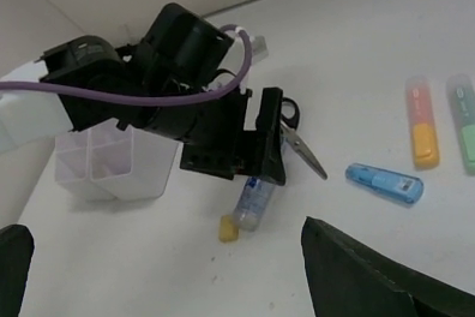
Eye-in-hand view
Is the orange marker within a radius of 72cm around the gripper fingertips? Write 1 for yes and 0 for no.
1
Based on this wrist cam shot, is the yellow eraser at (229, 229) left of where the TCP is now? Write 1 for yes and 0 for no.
0
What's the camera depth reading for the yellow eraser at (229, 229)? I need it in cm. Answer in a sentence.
Measured from the camera, the yellow eraser at (229, 229) is 59.1cm away.
